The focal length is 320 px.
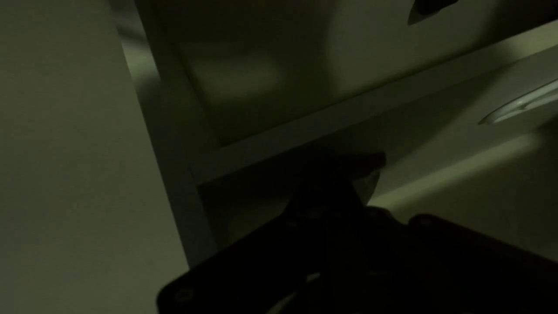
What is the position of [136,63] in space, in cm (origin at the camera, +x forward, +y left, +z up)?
(16.2, 7.3, 4.8)

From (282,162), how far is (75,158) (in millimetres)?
374

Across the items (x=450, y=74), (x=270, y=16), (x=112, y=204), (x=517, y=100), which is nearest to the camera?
(x=450, y=74)

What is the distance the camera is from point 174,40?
0.304 meters

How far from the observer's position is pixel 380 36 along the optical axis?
443 millimetres

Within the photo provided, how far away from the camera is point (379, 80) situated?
0.568 m

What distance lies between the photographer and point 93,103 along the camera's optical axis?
34.4cm

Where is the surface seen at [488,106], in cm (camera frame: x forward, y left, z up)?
(22.7, -14.8, 3.7)

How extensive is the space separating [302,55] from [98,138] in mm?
277

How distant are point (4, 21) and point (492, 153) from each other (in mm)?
632

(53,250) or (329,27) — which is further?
(53,250)

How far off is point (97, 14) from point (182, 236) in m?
0.219

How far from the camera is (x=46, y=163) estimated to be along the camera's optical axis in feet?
1.330

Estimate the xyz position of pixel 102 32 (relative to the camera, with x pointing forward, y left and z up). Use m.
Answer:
(0.273, 0.152, 0.108)

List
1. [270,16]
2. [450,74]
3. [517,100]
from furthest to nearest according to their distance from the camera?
[270,16] > [517,100] > [450,74]

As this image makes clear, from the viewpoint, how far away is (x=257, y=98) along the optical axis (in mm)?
464

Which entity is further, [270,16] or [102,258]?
[102,258]

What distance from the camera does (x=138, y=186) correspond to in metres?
0.510

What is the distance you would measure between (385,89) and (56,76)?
29.8cm

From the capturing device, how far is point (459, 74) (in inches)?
6.09

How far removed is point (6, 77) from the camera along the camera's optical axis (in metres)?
0.277

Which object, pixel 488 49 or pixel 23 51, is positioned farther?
pixel 23 51

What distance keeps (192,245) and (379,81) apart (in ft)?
1.708
